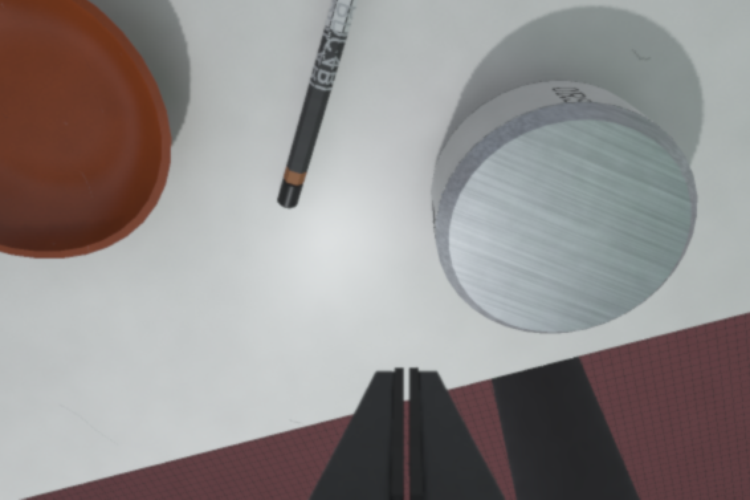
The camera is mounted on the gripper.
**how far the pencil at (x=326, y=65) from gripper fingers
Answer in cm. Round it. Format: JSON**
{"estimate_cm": 12}

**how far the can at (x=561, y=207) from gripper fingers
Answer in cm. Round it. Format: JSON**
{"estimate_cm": 10}

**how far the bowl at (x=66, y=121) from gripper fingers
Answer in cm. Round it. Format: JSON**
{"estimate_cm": 16}

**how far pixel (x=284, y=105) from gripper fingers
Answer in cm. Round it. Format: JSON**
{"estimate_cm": 12}

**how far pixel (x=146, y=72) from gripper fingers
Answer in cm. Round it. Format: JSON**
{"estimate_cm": 13}

